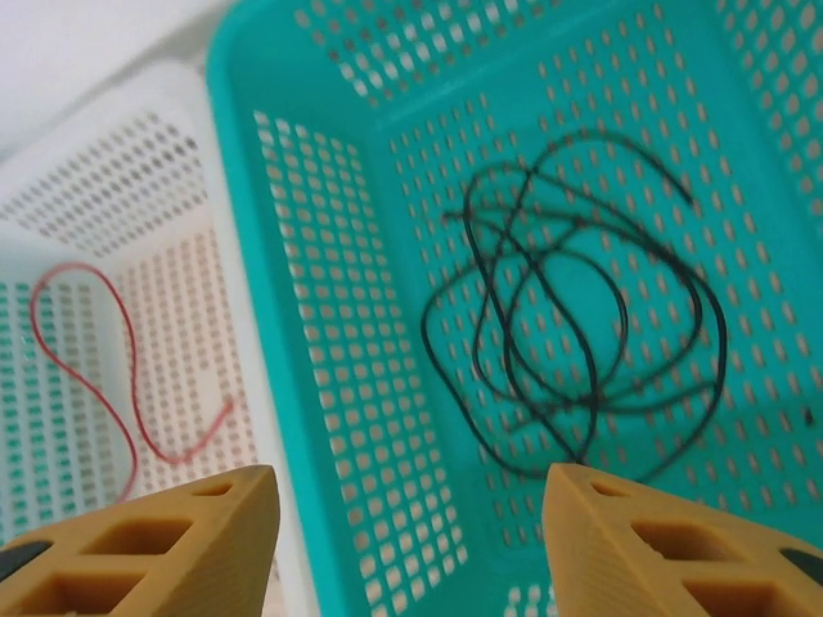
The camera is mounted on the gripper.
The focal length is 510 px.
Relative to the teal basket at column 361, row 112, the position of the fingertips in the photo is lower.
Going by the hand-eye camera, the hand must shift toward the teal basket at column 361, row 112 up.
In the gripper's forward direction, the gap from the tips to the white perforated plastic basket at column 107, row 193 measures 27.8 centimetres.
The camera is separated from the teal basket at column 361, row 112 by 31.5 centimetres.
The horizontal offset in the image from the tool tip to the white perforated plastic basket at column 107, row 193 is 21.5 centimetres to the left.
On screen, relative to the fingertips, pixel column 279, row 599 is lower.
